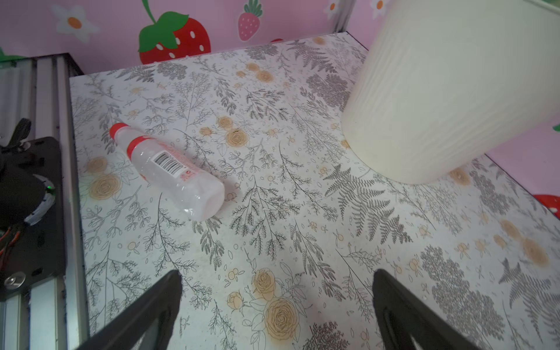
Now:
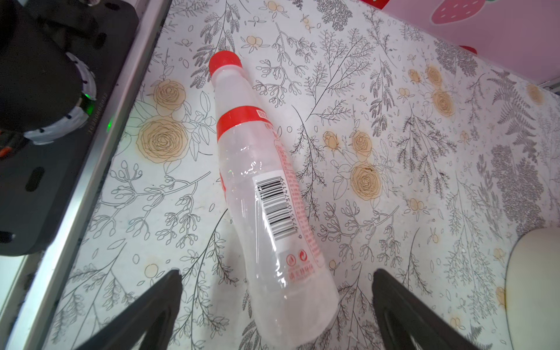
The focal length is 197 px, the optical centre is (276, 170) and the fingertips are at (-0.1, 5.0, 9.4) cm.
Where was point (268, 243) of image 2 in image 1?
[171, 178]
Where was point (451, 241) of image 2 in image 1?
[302, 136]
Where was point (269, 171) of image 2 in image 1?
[158, 153]
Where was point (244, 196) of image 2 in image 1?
[151, 170]
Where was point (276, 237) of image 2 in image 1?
[173, 173]
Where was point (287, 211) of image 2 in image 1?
[174, 162]
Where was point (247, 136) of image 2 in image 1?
[141, 149]
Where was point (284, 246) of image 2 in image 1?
[178, 174]
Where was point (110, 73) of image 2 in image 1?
[56, 173]
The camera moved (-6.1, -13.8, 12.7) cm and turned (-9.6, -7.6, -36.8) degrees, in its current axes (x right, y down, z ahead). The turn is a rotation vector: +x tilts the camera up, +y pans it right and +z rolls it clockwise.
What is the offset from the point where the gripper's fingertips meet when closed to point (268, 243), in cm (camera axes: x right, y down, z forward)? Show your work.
Match in image 1: (171, 178)
Lens distortion: small
Without the rotation = (171, 178) rotated by (9.6, 7.6, 36.8) degrees = (224, 92)
Parallax in y = 92 - 243 = -151 px
Pixels from centre = 92 - 170 = -78 px
Depth = (focal length * move down - pixels from centre * move ahead) / parallax = (197 * (-13.8) - (-78) * 12.7) / (-151) = (-2718.6 - (-990.6)) / (-151) = -1728 / (-151) = 11.4 cm
Right of the camera ~ -0.5 cm
Down from the camera ~ 4.0 cm
Offset = (right, down, depth) - fingertips = (-0.5, 4.0, 11.4) - (-0.1, 5.0, 9.4) = (-0.4, -1.0, 2.0) cm
Would closing now pinch that exact spot? no
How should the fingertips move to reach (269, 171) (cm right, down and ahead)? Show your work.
Match in image 1: (158, 153)
Lens distortion: small
Without the rotation = (158, 153) rotated by (9.6, 7.6, 36.8) degrees = (227, 63)
Parallax in y = 63 - 171 = -108 px
Pixels from centre = 63 - 170 = -107 px
Depth = (focal length * move down - pixels from centre * move ahead) / parallax = (197 * (-13.8) - (-107) * 12.7) / (-108) = (-2718.6 - (-1358.9)) / (-108) = -1359.7 / (-108) = 12.6 cm
Right of the camera = (x - centre x) * depth / focal length = (269 - 276) * 12.6 / 197 = -0.4 cm
Down from the camera = (y - centre y) * depth / focal length = (171 - 170) * 12.6 / 197 = 0.1 cm
Offset = (right, down, depth) - fingertips = (-0.4, 0.1, 12.6) - (-0.1, 5.0, 9.4) = (-0.3, -4.9, 3.2) cm
Would closing now pinch that exact spot? no
